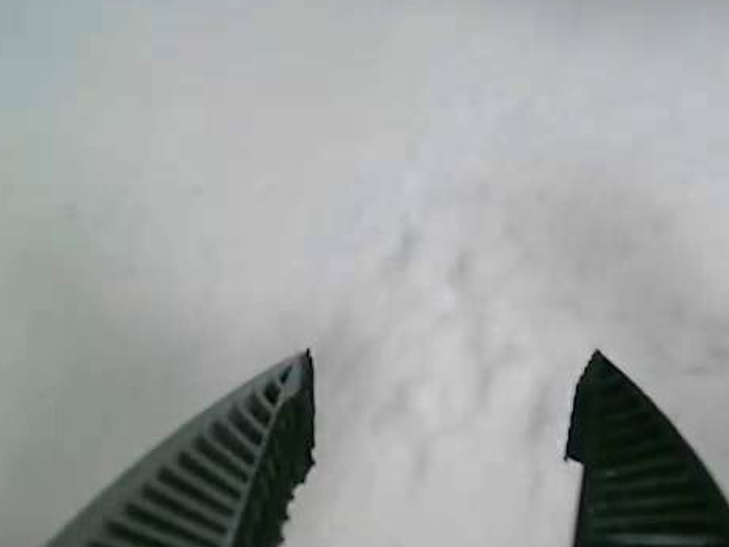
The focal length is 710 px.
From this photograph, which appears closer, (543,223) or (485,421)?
(485,421)

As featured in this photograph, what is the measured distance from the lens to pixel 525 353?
20.2cm

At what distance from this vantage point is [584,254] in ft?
0.71

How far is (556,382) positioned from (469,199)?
0.200ft

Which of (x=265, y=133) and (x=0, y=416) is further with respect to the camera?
(x=265, y=133)

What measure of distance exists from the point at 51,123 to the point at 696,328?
0.689 ft

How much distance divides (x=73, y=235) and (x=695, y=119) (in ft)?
0.67

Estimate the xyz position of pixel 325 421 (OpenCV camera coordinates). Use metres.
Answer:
(-0.010, 0.039, 0.193)

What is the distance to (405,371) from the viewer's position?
0.653 ft

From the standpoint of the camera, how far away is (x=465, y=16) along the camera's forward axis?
258 mm

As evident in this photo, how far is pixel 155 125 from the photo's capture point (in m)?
0.23

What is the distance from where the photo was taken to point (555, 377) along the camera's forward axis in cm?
20.0

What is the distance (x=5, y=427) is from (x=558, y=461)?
14.5cm

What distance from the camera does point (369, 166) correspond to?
0.23m

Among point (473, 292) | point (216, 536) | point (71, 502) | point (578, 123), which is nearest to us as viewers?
point (216, 536)

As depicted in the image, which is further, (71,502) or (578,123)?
(578,123)

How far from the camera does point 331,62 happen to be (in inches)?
9.78

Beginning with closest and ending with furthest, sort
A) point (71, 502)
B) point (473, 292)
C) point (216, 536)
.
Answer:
point (216, 536) < point (71, 502) < point (473, 292)

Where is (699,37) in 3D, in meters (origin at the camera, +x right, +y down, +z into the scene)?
(0.119, -0.084, 0.254)

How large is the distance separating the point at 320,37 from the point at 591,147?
102mm

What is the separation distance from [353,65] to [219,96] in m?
0.05

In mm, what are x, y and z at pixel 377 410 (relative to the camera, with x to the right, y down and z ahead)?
(3, 36, 194)

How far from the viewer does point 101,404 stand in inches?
7.63
